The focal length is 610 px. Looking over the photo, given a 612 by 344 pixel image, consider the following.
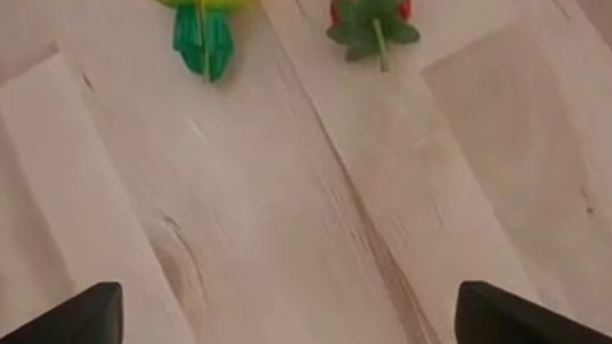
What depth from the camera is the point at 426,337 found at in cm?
26.0

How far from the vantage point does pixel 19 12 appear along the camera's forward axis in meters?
0.281

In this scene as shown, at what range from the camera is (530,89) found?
26.6cm

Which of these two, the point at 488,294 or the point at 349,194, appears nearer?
the point at 488,294

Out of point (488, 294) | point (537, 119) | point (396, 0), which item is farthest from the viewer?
point (537, 119)

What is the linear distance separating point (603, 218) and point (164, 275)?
18.5 cm

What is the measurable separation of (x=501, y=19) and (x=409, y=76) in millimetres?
44

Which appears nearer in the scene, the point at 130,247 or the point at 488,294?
the point at 488,294

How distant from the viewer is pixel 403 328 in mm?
260

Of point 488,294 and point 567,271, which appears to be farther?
point 567,271

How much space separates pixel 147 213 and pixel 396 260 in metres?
0.111

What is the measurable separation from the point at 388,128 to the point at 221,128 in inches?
2.87

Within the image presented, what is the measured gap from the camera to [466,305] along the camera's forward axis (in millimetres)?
110

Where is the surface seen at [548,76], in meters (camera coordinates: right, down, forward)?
(0.099, -0.039, 0.266)

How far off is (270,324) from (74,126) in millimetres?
127

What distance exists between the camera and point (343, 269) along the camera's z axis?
264 millimetres

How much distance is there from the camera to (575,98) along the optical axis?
0.265 metres

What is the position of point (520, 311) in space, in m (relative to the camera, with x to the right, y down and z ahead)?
(0.032, 0.021, 0.095)

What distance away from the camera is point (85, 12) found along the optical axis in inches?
10.99

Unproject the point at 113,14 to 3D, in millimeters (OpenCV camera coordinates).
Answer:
(-89, -73, 278)

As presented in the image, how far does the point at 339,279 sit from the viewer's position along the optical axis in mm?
263

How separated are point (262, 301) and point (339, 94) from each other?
96 mm

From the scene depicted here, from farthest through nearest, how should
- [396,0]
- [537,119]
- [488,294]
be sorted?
[537,119] > [396,0] > [488,294]
